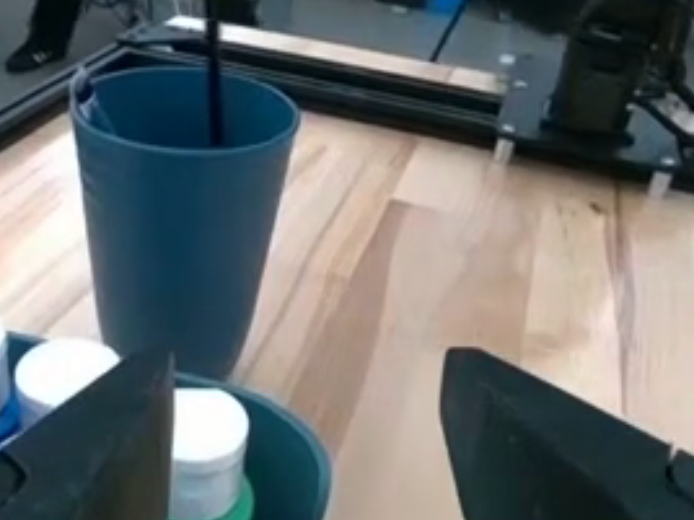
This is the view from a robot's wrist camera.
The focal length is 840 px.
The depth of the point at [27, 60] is 2908 millimeters.
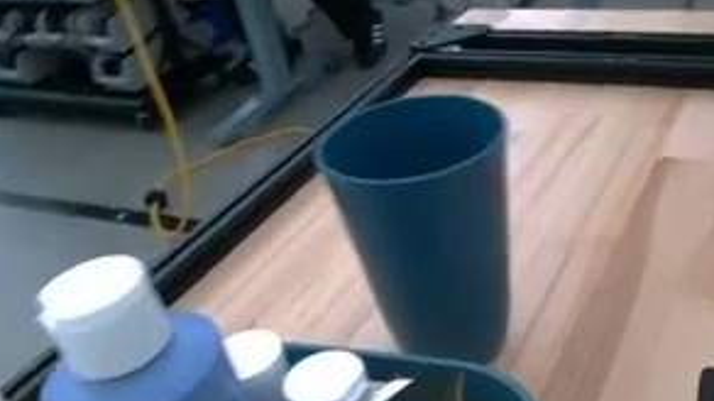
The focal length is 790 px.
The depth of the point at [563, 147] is 579 millimeters.
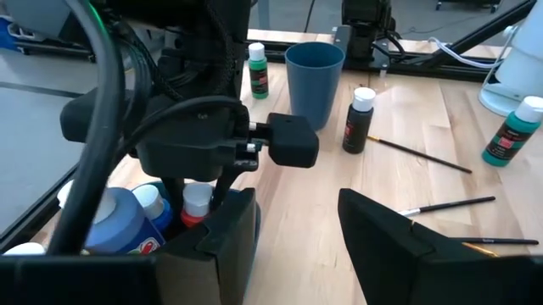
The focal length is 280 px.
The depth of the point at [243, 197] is 96 millimeters.
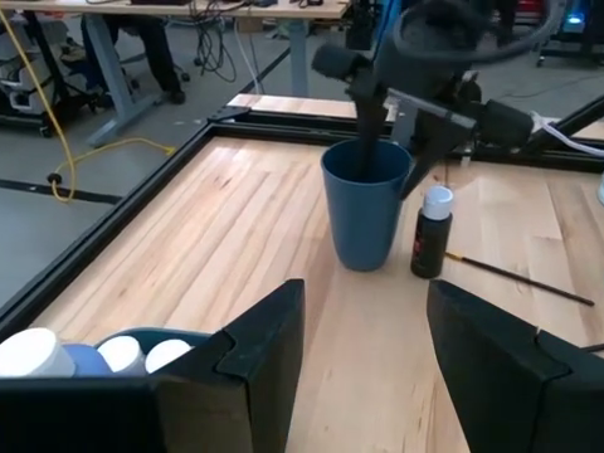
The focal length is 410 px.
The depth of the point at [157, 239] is 504 millimeters.
